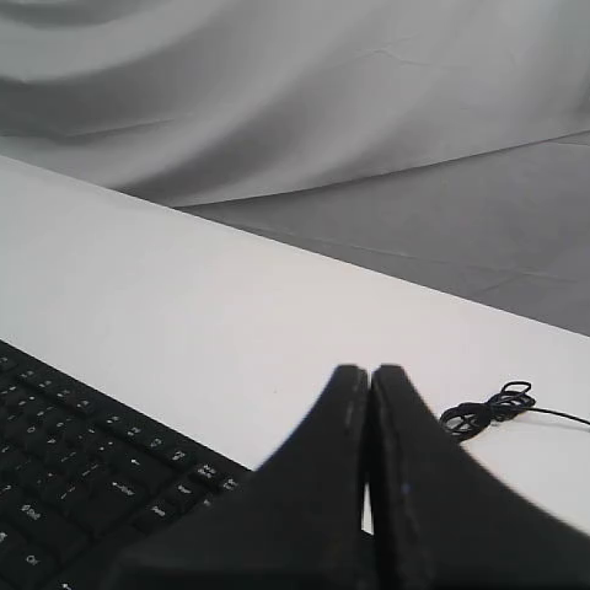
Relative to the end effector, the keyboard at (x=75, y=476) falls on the left.
